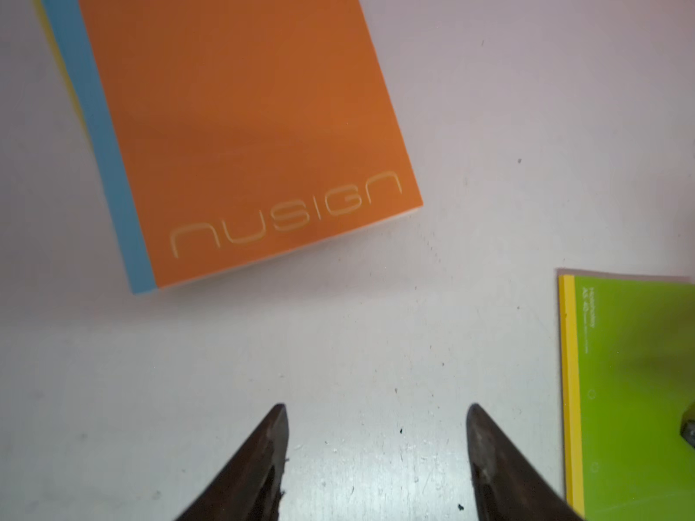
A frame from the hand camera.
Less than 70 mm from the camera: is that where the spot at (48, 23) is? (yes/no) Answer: No
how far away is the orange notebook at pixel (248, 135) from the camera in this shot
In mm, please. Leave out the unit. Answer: 162
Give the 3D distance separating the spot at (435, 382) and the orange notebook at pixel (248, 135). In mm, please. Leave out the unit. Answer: 178
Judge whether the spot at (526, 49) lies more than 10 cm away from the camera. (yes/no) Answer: Yes
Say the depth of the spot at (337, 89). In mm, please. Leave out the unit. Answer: 170
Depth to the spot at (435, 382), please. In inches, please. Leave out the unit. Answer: 7.4
